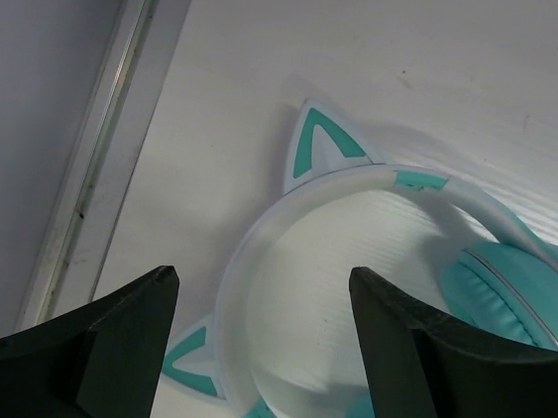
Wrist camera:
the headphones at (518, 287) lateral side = right
